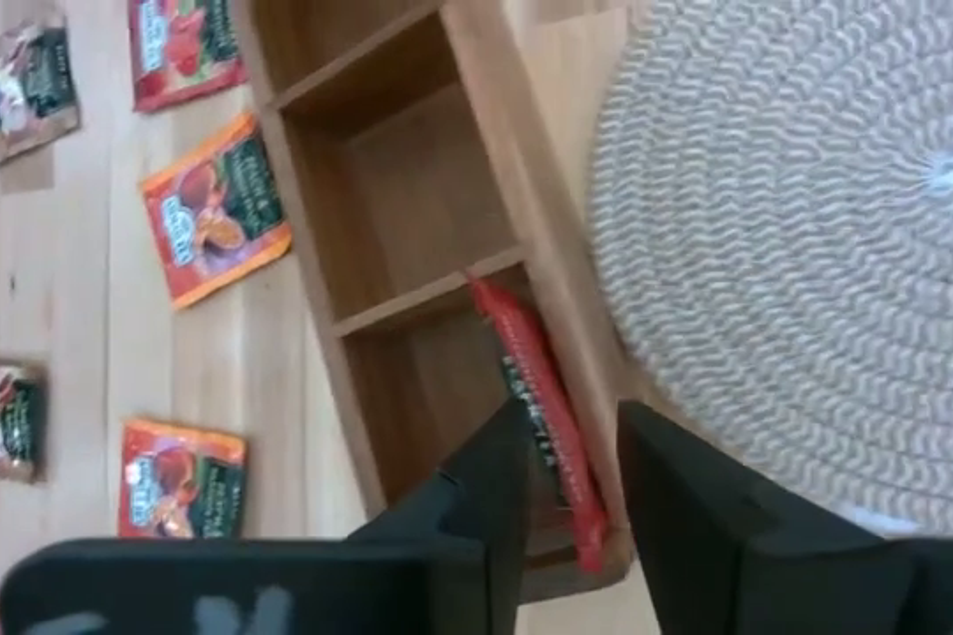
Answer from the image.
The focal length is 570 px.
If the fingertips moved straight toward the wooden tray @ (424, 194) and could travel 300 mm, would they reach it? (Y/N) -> Y
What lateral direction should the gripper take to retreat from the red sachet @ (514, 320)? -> right
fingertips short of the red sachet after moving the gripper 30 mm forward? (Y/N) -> Y
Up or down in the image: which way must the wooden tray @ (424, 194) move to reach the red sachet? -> down
